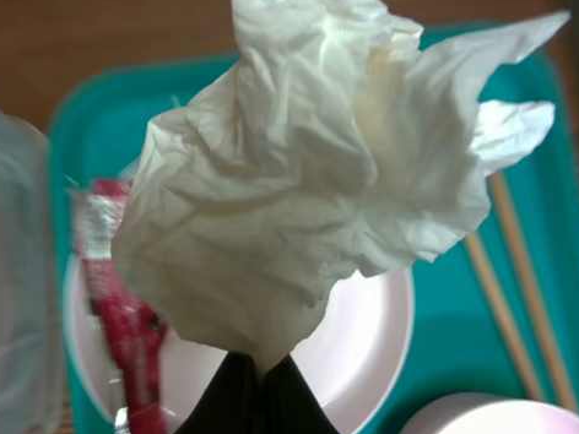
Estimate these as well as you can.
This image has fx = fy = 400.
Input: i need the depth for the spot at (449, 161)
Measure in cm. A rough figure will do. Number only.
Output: 10
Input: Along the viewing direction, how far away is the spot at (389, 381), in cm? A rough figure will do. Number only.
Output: 22
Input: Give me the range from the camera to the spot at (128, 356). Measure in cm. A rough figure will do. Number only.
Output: 20
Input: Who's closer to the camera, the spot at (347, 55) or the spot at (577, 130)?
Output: spot at (347, 55)
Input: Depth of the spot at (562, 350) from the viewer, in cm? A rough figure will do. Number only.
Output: 25
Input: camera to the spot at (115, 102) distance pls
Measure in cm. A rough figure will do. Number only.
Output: 23
